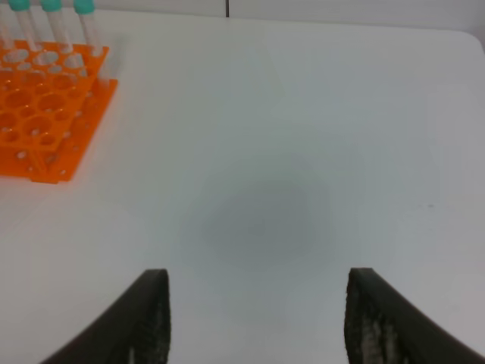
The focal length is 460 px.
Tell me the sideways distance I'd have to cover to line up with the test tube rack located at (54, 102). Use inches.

7.1 left

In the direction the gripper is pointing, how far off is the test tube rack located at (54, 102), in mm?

364

